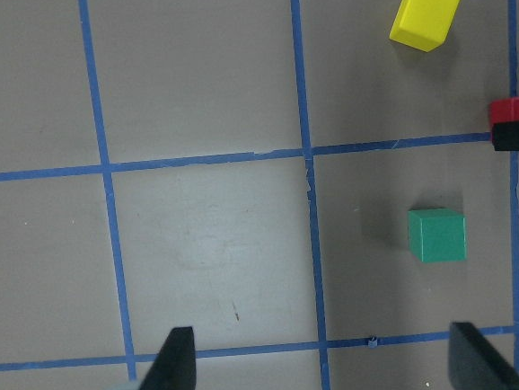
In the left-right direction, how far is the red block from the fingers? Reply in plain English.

The side-to-side move that centers the gripper on the red block is 22.5 centimeters right.

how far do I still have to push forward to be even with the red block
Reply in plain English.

Depth-wise, along the approach, the red block lies in front of the fingers by 29.0 centimeters.

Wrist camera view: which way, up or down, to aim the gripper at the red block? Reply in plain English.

To face the red block head-on, the arm should shift in its camera frame up.

